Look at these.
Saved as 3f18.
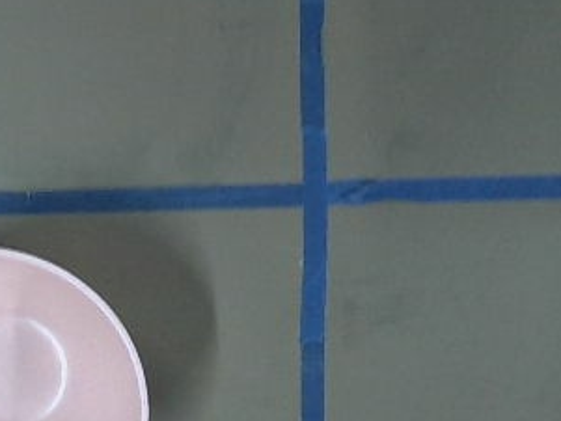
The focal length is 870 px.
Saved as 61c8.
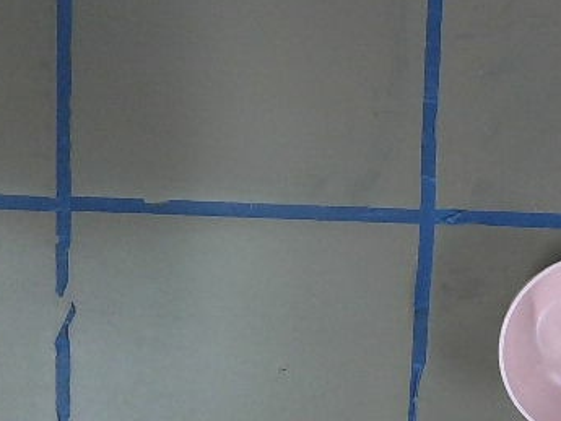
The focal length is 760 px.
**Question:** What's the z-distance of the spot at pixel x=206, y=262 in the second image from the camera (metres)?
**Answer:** roughly 0.512m

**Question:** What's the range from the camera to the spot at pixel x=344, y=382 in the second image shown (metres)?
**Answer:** roughly 0.507m

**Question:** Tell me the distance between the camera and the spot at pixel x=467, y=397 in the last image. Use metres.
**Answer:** roughly 0.499m

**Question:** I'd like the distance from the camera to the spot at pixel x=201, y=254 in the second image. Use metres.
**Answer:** roughly 0.512m

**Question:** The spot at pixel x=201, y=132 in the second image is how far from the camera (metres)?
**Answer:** roughly 0.508m

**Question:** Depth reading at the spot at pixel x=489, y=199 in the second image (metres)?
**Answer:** roughly 0.489m

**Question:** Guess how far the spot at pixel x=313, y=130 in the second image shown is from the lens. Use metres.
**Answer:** roughly 0.499m

